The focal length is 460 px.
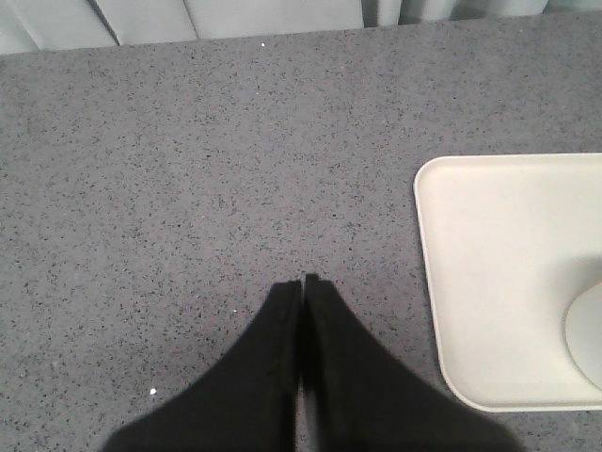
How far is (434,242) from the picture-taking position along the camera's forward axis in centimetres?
41.1

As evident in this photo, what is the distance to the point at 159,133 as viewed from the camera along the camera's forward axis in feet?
1.555

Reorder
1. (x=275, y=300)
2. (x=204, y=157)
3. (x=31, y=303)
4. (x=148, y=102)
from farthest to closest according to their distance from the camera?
1. (x=148, y=102)
2. (x=204, y=157)
3. (x=31, y=303)
4. (x=275, y=300)

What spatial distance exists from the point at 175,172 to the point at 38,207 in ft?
0.423

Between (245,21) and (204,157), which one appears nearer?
(204,157)

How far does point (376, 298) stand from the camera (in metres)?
0.391

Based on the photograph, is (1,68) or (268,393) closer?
(268,393)

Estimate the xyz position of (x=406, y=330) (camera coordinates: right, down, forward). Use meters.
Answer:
(0.086, 0.102, 0.378)

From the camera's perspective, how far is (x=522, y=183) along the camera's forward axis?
43.6cm

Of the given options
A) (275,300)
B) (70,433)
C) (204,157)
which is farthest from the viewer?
(204,157)

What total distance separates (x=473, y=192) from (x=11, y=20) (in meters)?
0.506

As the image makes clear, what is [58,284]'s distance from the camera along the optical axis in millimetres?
401

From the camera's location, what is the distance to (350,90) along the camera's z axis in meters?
0.496

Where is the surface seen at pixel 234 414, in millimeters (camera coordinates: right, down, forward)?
(-9, 29, 64)

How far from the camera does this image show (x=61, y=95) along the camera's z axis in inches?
19.60

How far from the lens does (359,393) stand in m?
0.069

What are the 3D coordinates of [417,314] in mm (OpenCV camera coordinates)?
(96, 90, 384)

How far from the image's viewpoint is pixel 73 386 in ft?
1.187

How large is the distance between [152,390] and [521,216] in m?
0.347

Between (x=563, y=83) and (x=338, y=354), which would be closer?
(x=338, y=354)

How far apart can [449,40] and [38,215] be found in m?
0.467

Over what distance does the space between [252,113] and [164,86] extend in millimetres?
104

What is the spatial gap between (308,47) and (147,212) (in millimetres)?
259
